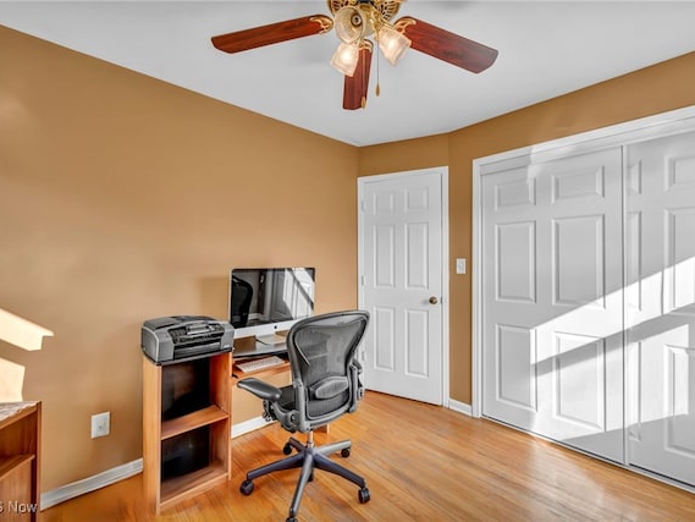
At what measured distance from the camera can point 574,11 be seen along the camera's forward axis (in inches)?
59.3

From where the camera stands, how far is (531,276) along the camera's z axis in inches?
96.6

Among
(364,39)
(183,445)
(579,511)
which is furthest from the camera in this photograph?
(183,445)

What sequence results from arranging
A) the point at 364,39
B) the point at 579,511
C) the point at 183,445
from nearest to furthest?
the point at 364,39, the point at 579,511, the point at 183,445

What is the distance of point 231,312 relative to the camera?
2209 millimetres

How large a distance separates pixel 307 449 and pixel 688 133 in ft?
9.14

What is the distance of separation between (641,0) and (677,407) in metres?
2.11

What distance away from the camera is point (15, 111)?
5.74 ft

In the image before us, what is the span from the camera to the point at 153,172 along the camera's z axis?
2.17 meters

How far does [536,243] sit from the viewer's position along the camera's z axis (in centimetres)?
242

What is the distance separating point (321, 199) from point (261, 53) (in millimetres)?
1402

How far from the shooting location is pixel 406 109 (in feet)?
8.30

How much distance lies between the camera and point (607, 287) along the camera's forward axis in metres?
2.10

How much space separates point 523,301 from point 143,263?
103 inches

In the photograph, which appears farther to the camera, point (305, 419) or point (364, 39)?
point (305, 419)

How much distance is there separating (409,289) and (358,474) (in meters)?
1.58

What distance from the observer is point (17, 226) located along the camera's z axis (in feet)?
5.78

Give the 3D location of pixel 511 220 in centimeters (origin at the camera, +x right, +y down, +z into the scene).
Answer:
(126, -31, 256)

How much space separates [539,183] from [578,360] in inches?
49.1

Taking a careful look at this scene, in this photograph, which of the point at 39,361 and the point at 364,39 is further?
the point at 39,361

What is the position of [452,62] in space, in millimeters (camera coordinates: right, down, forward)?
(458, -858, 1453)

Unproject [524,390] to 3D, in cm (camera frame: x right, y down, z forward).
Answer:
(133, 97, 249)
